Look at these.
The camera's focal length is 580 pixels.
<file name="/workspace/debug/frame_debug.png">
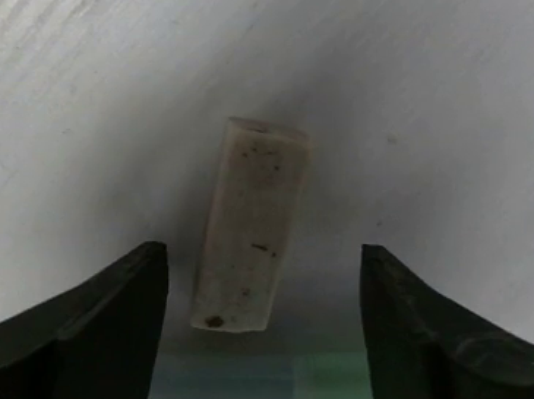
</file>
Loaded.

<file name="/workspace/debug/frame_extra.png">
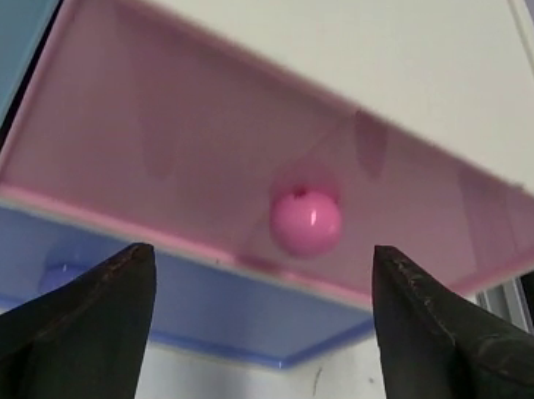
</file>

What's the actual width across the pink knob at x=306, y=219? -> 2.0 cm.
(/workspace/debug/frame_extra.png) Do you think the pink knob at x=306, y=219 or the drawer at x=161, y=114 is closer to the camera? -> The drawer.
